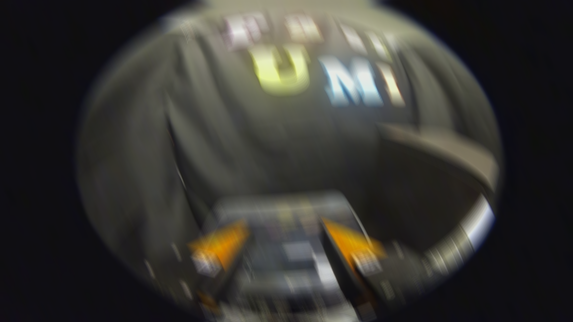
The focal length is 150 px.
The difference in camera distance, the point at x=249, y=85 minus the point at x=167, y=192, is 13.7 centimetres.
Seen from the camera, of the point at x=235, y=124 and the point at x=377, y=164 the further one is the point at x=235, y=124.
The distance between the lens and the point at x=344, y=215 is 32.3 centimetres.
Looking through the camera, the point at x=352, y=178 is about 88.6 centimetres away.
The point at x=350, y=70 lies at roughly 67.1 centimetres from the camera.
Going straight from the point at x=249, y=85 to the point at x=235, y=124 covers 25.3 centimetres.
